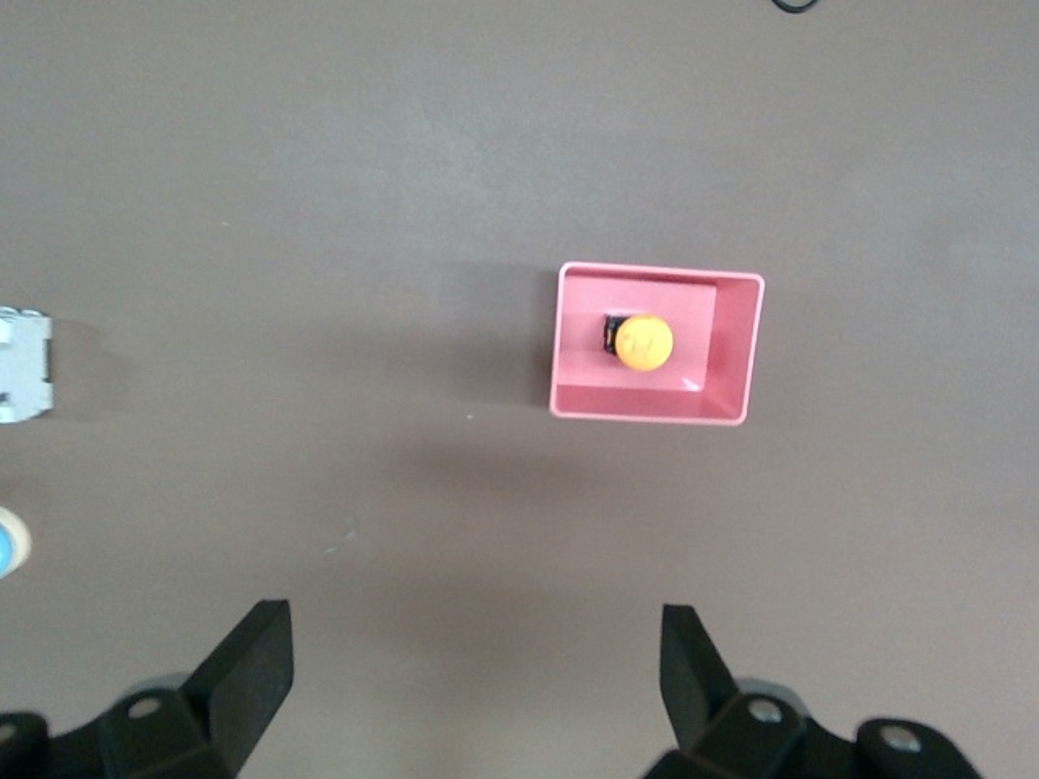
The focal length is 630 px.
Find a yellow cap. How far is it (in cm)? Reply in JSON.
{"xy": [643, 336], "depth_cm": 42.5}
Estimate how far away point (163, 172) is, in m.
0.462
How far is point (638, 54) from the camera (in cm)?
46.5
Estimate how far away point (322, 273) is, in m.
0.485
